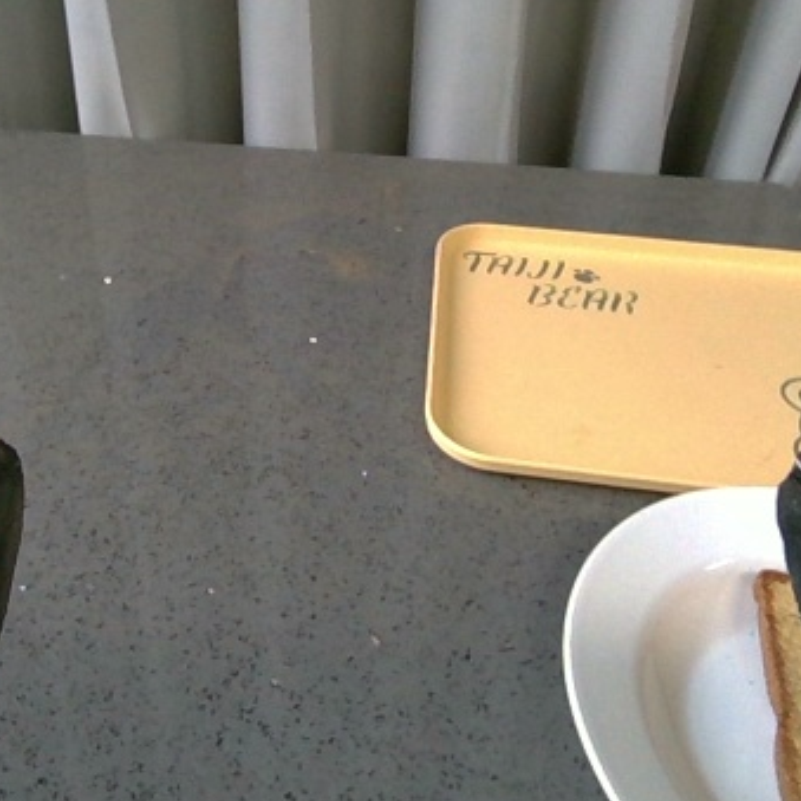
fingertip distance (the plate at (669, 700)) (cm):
29.9
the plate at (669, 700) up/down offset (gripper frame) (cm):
23.5 down
